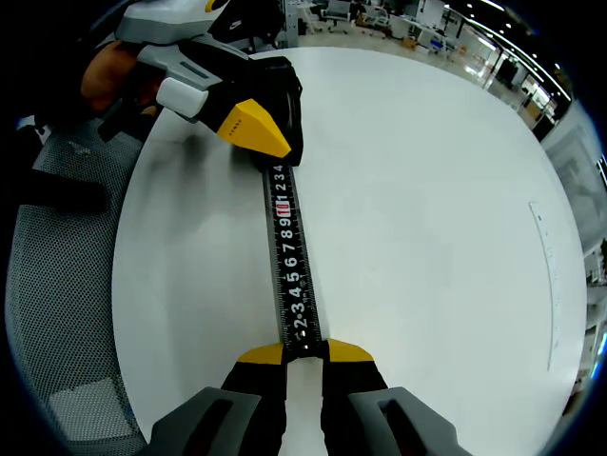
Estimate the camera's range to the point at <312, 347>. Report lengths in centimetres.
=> 10.1 cm.
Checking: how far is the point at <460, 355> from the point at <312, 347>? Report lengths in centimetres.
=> 14.2 cm.
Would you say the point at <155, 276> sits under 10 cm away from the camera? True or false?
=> False.
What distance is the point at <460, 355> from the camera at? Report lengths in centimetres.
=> 10.9 cm.
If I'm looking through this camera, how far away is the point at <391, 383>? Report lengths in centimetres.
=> 10.7 cm.
